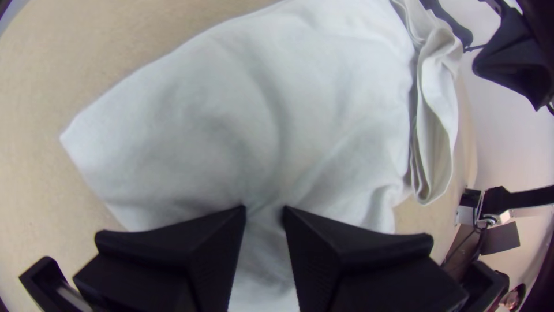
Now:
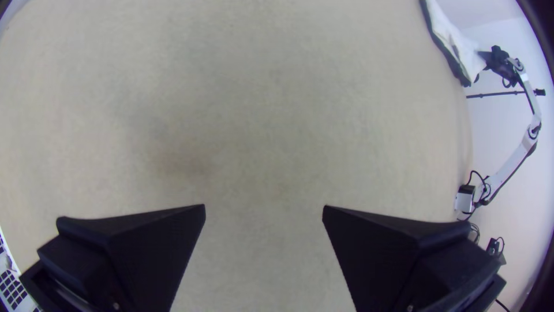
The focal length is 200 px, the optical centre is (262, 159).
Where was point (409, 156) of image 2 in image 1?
hidden
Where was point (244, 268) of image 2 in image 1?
out of view
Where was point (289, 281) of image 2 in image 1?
out of view
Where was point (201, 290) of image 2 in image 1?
out of view
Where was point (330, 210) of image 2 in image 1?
on the gripper
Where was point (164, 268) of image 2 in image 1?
on the gripper
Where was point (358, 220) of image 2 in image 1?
on the gripper
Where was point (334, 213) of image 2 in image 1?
on the gripper
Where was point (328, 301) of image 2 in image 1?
out of view
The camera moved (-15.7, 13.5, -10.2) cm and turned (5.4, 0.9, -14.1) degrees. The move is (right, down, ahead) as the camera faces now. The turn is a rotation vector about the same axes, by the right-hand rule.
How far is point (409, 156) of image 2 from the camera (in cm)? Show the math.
In image 1: hidden, so can't triangulate
Depth: about 24.2 cm
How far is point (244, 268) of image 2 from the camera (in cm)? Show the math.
In image 1: out of view, so can't triangulate
Depth: about 16.7 cm
